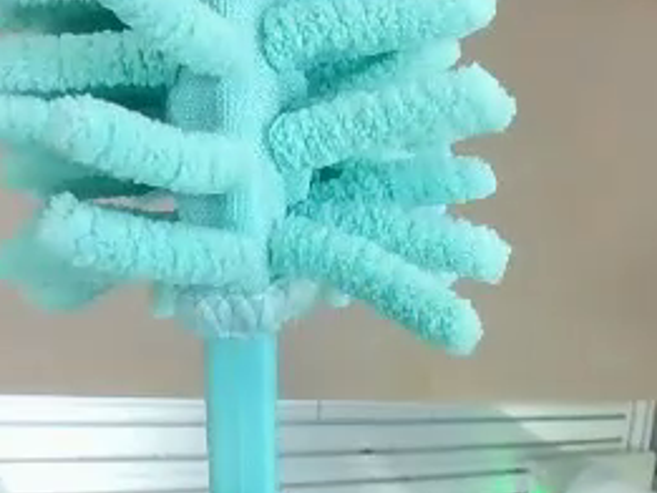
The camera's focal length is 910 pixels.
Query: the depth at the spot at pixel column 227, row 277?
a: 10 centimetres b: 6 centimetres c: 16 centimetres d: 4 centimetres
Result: a
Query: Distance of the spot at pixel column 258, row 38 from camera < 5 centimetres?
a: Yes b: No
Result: b
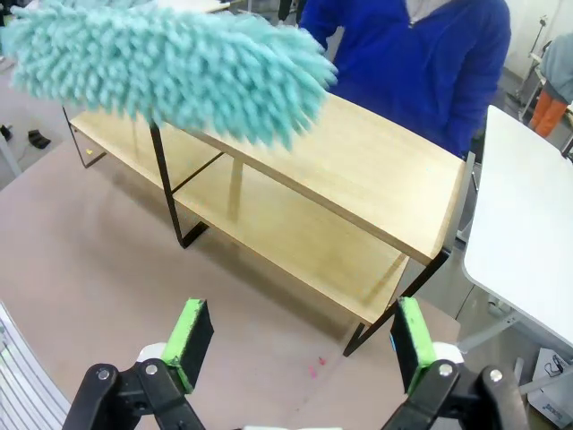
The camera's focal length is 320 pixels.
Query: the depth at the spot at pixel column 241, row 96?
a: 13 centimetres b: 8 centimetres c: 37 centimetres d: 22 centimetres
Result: d
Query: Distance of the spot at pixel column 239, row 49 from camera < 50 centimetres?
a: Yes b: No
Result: a
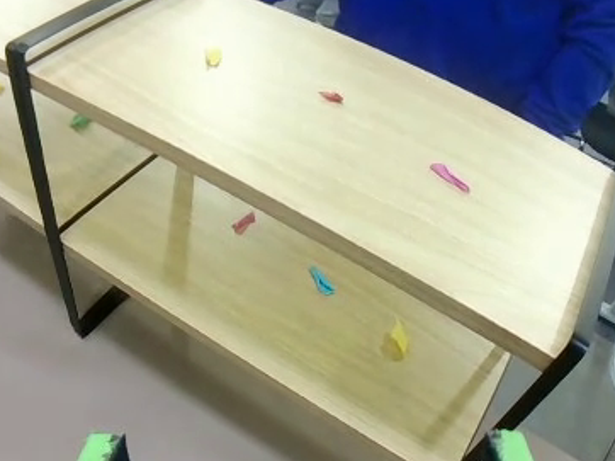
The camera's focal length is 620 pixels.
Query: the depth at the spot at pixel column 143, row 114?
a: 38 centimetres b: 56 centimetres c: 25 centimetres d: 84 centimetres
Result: a
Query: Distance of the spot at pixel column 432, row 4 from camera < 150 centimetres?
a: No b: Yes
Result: b
